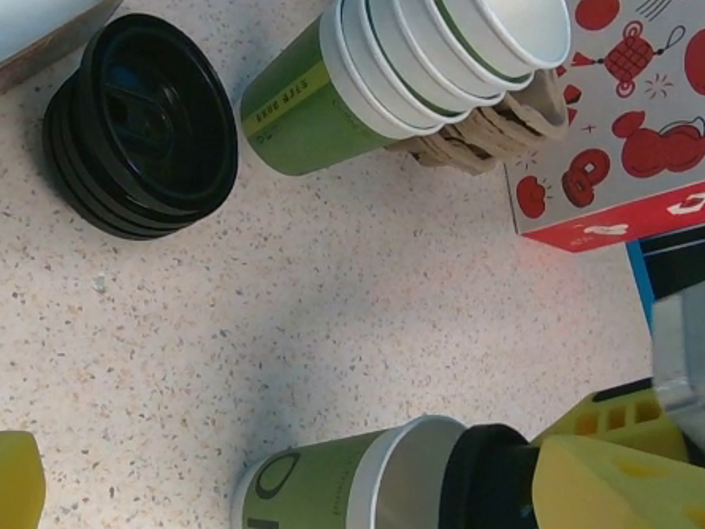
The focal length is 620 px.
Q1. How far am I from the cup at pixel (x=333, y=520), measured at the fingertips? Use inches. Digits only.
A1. 6.8

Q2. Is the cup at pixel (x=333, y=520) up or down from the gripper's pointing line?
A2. down

